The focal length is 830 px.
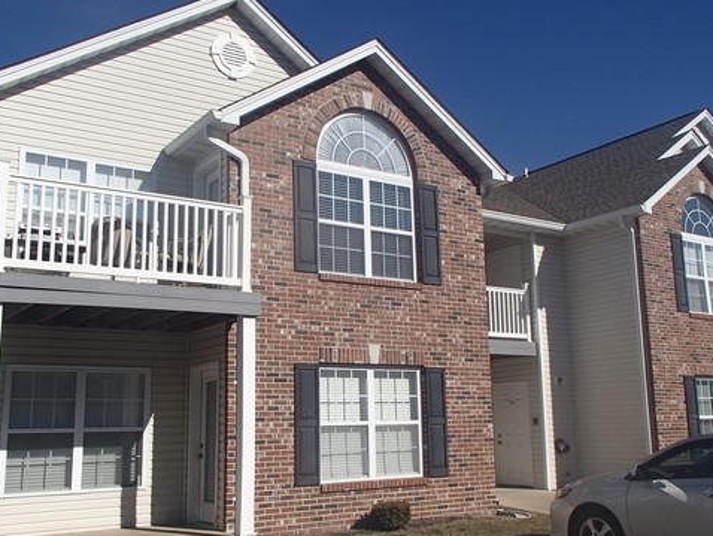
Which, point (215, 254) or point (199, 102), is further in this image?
point (199, 102)

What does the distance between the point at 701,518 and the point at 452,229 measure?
6.67 m

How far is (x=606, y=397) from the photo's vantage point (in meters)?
17.2

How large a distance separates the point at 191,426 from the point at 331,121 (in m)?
5.11

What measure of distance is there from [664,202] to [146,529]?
39.8 feet

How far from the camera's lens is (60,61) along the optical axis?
12.2 meters

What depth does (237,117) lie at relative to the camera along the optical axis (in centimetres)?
1162

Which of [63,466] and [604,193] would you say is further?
[604,193]

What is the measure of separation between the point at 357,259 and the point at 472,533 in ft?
14.3

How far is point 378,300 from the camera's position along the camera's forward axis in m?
12.7

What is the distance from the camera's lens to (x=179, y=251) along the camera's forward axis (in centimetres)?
1125

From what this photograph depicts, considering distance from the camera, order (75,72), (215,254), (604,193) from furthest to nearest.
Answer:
(604,193) → (75,72) → (215,254)

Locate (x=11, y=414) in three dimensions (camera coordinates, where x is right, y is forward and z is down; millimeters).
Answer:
(-4681, 11256, 1982)

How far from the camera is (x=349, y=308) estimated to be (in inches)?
487

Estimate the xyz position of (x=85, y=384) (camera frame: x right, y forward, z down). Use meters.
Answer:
(-3.86, 11.83, 1.66)

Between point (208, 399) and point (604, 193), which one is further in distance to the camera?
point (604, 193)

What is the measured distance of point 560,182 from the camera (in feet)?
69.4

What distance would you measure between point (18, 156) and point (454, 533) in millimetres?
8058

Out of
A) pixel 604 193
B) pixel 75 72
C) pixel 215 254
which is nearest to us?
pixel 215 254

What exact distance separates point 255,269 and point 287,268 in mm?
507

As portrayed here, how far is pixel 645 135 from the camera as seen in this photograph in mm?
21881

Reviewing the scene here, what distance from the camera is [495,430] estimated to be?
18189mm

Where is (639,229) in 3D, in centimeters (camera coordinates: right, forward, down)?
(579, 1680, -79)
